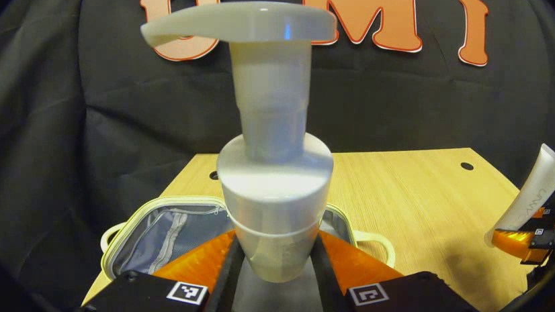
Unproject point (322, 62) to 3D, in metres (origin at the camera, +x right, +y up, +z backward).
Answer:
(0.123, 0.290, -0.530)

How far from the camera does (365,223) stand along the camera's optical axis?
0.464 metres

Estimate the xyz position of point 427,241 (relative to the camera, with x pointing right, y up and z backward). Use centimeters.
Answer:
(33.6, -22.6, -36.5)

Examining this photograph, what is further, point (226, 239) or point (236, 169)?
point (226, 239)

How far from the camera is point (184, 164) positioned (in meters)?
0.775

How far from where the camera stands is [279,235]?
0.088m

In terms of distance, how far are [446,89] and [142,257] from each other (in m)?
1.012

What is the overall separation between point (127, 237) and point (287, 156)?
0.471 metres

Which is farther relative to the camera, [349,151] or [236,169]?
[349,151]

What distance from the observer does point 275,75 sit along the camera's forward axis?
2.33 inches

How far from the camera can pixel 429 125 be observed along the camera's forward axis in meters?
0.641

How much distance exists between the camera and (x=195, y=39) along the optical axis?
0.472 m

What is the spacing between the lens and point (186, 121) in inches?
25.94

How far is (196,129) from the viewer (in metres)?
0.678

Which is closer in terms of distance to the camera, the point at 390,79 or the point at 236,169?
the point at 236,169

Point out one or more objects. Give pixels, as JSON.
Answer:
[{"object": "cloth", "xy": [50, 120]}]

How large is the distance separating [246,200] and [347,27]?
590 millimetres

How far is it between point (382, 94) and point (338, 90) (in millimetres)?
147
